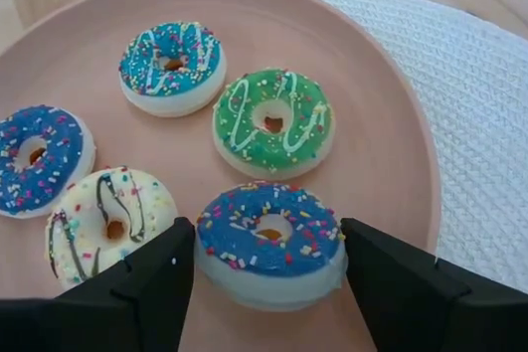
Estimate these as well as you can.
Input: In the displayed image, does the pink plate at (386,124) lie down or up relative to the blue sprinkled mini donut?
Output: up
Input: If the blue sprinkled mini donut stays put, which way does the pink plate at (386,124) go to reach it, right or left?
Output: left
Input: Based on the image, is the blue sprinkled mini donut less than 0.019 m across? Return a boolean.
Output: false
